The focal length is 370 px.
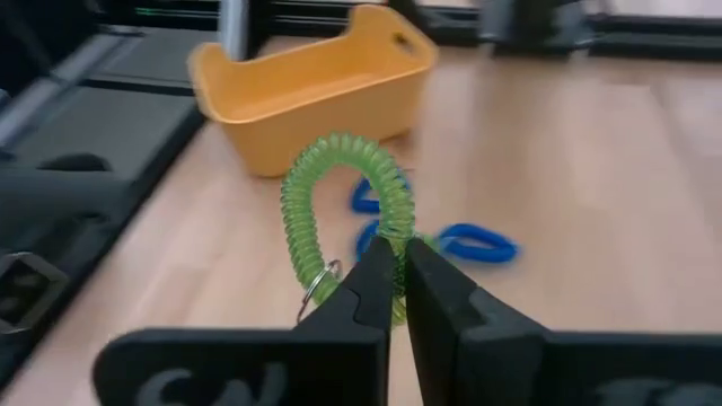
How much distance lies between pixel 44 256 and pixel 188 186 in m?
0.119

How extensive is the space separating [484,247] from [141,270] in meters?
0.266

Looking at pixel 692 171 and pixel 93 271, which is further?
pixel 692 171

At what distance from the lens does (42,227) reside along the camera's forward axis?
268mm

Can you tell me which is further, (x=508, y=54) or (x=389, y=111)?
(x=508, y=54)

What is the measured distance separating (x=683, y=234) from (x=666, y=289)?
59 millimetres

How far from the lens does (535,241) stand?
28.9 cm

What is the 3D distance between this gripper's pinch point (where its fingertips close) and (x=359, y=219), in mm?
202

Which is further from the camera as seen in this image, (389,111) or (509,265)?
(389,111)

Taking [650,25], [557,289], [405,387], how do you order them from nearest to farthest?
[405,387], [557,289], [650,25]

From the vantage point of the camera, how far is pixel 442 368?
6.9 cm

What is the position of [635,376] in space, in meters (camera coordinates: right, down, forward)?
(0.027, 0.017, 0.035)

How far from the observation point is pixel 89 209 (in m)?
0.319

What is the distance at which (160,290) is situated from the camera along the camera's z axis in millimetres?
276

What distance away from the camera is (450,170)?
34.2 cm

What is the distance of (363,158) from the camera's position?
109 millimetres

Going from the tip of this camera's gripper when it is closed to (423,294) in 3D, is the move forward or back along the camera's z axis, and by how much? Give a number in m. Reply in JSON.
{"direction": "back", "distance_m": 0.030}

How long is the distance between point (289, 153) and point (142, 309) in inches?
6.48

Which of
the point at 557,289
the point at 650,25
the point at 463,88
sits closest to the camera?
the point at 557,289

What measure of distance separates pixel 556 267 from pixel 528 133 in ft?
0.509

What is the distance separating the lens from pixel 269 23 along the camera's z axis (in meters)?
0.520

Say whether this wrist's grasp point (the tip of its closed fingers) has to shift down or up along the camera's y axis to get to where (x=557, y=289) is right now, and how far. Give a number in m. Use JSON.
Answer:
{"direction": "down", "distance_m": 0.043}

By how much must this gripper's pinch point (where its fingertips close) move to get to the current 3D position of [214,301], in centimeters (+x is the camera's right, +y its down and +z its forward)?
(-11.7, 5.4, 15.9)

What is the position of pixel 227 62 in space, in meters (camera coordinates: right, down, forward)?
(-0.136, -0.143, 0.374)

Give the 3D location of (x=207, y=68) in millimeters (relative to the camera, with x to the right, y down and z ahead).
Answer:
(-144, -127, 344)

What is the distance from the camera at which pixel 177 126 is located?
0.403 metres

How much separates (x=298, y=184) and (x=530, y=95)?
0.381 m
